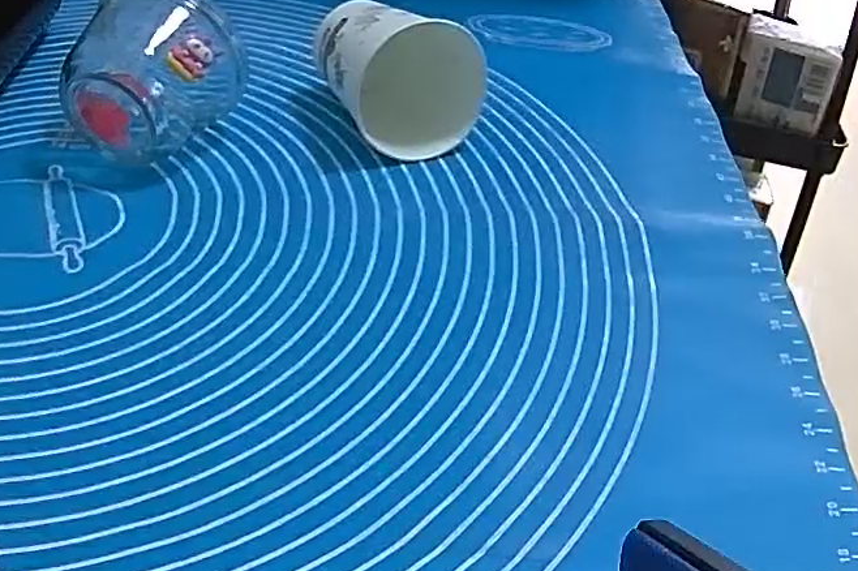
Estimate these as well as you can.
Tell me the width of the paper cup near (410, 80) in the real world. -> The paper cup near (410, 80): about 8.4 cm.
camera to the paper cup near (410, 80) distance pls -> About 43.3 cm.
